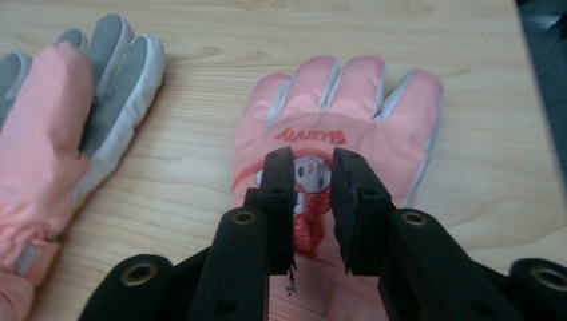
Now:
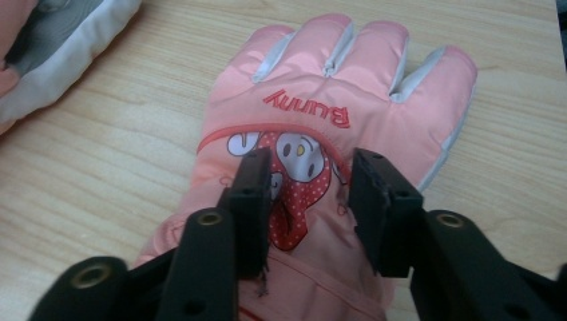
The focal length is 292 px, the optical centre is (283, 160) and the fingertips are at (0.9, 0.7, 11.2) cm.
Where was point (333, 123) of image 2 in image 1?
[332, 143]
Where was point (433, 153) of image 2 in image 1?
[418, 157]
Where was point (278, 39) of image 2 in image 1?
[279, 87]
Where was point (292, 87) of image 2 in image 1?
[296, 124]
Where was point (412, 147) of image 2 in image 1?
[400, 155]
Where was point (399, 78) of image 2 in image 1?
[379, 102]
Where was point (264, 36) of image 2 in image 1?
[266, 86]
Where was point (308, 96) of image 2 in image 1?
[309, 128]
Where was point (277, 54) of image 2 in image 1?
[280, 100]
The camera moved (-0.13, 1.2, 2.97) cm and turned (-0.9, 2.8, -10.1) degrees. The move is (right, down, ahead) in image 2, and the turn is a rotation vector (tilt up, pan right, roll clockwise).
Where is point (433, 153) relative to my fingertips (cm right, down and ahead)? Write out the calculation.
Match in image 1: (418, 157)
Lens distortion: small
With the camera's turn undone = (418, 157) rotated by (0.9, -2.8, 10.1) degrees = (400, 175)
Parallax in x = 400 - 433 = -33 px
Pixels from centre = 400 - 283 = 117 px
Depth = (focal length * move right - pixels from centre * move ahead) / parallax = (292 * (-0.13) - 117 * 2.97) / (-33) = (-37.96 - 347.49) / (-33) = -385.45 / (-33) = 11.7 cm
Right of the camera = (x - centre x) * depth / focal length = (433 - 283) * 11.7 / 292 = 6.0 cm
Down from the camera = (y - centre y) * depth / focal length = (153 - 160) * 11.7 / 292 = -0.3 cm
From the fingertips = (right, down, depth) - fingertips = (6.0, -0.3, 11.7) - (0.9, 0.7, 11.2) = (5.1, -1.0, 0.5) cm
Between the fingers? no
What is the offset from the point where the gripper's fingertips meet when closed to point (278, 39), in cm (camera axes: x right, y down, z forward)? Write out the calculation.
Match in image 1: (279, 87)
Lens distortion: small
With the camera's turn undone = (279, 87) rotated by (0.9, -2.8, 10.1) degrees = (278, 81)
Parallax in y = 81 - 39 = 42 px
Pixels from centre = 81 - 160 = -79 px
Depth = (focal length * move down - pixels from centre * move ahead) / parallax = (292 * 1.2 - (-79) * 2.97) / 42 = (350.4 - (-234.63)) / 42 = 585.03 / 42 = 13.9 cm
Right of the camera = (x - centre x) * depth / focal length = (278 - 283) * 13.9 / 292 = -0.2 cm
Down from the camera = (y - centre y) * depth / focal length = (39 - 160) * 13.9 / 292 = -5.8 cm
From the fingertips = (right, down, depth) - fingertips = (-0.2, -5.8, 13.9) - (0.9, 0.7, 11.2) = (-1.1, -6.5, 2.7) cm
Between the fingers? no
